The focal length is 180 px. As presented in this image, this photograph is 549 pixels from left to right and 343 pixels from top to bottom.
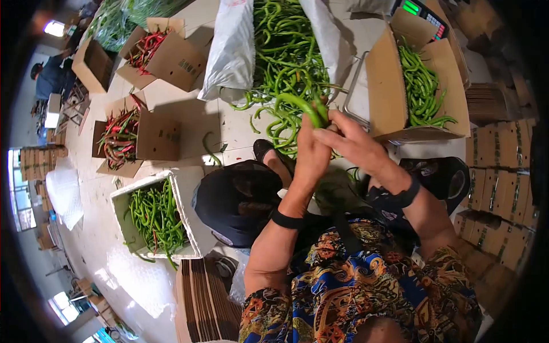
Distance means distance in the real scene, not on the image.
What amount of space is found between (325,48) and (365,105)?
0.28 m

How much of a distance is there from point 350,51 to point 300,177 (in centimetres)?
75.8

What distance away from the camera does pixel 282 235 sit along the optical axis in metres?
0.29

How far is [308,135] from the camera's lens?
0.910 feet

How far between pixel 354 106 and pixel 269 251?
0.58 meters

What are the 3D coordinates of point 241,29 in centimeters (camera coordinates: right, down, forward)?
(-12.1, -46.7, 45.6)

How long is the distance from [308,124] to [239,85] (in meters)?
0.44

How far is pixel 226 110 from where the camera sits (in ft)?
2.44

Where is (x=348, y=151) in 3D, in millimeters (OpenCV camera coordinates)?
(105, -21, 242)

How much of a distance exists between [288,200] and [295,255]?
0.577ft

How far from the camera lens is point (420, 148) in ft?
2.00

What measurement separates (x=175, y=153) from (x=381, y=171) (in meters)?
0.84

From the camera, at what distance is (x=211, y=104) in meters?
0.75

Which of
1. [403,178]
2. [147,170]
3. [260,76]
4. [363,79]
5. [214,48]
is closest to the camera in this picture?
[403,178]

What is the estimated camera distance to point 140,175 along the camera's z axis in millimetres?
812

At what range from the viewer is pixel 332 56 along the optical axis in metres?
0.57

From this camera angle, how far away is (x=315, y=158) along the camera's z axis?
0.880 feet

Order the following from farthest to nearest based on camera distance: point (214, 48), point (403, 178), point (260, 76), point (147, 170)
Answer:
point (147, 170) → point (260, 76) → point (214, 48) → point (403, 178)

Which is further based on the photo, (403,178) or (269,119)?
(269,119)

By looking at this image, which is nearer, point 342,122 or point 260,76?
point 342,122

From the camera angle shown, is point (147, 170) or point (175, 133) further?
point (147, 170)

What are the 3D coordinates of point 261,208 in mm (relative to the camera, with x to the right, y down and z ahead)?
(-29, 80, 329)

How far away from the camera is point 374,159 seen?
0.754ft
